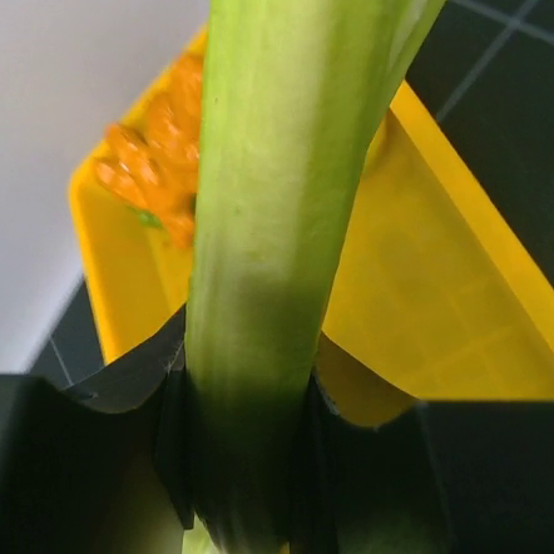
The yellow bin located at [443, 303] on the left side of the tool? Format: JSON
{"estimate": false}
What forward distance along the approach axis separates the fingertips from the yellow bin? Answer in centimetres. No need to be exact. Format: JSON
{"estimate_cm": 6}
